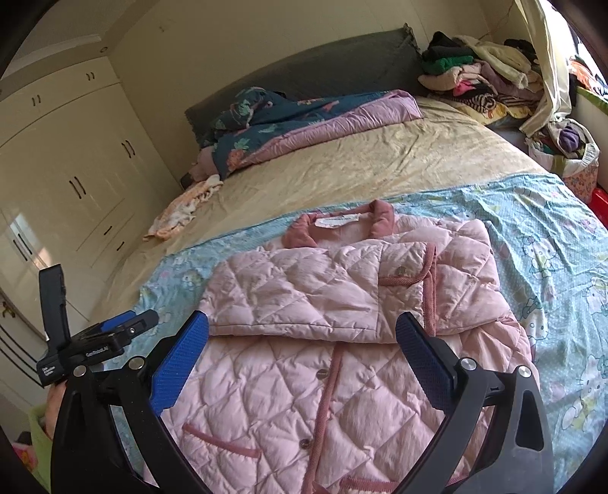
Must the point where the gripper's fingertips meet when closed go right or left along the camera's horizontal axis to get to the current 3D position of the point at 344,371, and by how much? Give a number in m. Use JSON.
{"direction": "right", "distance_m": 0.051}

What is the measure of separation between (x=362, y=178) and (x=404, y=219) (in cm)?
29.7

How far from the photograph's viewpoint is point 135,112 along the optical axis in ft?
6.270

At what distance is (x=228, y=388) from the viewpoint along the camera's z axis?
28.9 centimetres

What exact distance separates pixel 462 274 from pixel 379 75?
5.888 feet

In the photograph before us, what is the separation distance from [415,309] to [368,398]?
120 mm

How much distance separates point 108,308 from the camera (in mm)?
739

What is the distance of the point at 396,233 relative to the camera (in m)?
0.410

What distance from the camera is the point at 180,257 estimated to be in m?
0.755

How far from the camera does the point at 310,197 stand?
2.291 ft

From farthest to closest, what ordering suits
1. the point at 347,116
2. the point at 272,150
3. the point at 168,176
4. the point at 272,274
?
the point at 168,176, the point at 272,150, the point at 347,116, the point at 272,274

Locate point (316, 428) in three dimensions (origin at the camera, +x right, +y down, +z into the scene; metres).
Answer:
(0.017, 0.208, 0.212)

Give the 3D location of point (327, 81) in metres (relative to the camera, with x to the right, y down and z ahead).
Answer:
(0.199, -1.315, 1.468)

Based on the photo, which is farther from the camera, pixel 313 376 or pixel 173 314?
pixel 173 314

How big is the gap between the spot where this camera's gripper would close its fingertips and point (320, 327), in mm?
176

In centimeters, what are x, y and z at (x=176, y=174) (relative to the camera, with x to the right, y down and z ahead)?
(-157.6, -93.6, 251.7)

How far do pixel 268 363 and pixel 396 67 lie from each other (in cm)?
200.6

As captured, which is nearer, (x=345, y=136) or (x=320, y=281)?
(x=320, y=281)

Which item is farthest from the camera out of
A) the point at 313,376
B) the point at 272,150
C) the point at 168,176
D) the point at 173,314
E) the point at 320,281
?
the point at 168,176

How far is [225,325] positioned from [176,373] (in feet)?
0.936

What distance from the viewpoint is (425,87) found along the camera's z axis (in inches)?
51.58

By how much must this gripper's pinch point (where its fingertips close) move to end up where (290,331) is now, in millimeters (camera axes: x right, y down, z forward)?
(-17, 73, 170)

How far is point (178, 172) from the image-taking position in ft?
8.152

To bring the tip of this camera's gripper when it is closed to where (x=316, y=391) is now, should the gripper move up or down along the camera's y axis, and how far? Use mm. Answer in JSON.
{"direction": "down", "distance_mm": 141}

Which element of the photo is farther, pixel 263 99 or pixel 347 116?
pixel 263 99

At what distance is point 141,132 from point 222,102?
1267 mm

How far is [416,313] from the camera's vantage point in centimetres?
24.8
